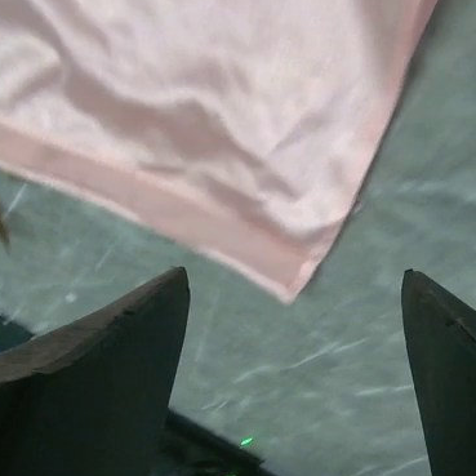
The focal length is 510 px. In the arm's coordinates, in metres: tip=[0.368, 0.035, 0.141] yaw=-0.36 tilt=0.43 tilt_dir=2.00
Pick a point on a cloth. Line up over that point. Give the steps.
Cloth: at (192, 72)
Where the gripper would land: (386, 116)
Offset right in the picture ≈ -0.107 m
Offset up in the picture ≈ 0.014 m
Picture right, in the arm's axes = (cos(yaw), sin(yaw)) = (cos(-0.36), sin(-0.36)) = (0.936, -0.352)
Picture up, in the arm's axes = (-sin(yaw), cos(yaw)) = (0.352, 0.936)
Move = offset right * picture right + offset up * picture up = -0.107 * (0.936, -0.352) + 0.014 * (0.352, 0.936) = (-0.095, 0.051) m
New position = tip + move = (0.368, 0.035) + (-0.095, 0.051) = (0.273, 0.086) m
Length of the move = sqrt((-0.095)^2 + 0.051^2) = 0.108 m
Lined up before the move (within 0.02 m)? 0.108 >= 0.02, so no
